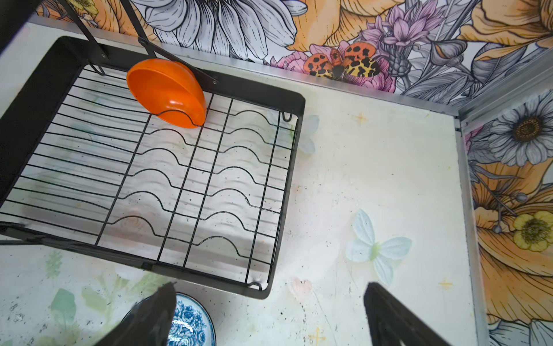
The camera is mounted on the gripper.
Suppose the black dish rack at pixel (127, 189) gets nudged to the left in the picture; would it end up more centred? no
If the image were cropped to keep only x >= width / 2, would the part of the black dish rack at pixel (127, 189) be cut out? yes
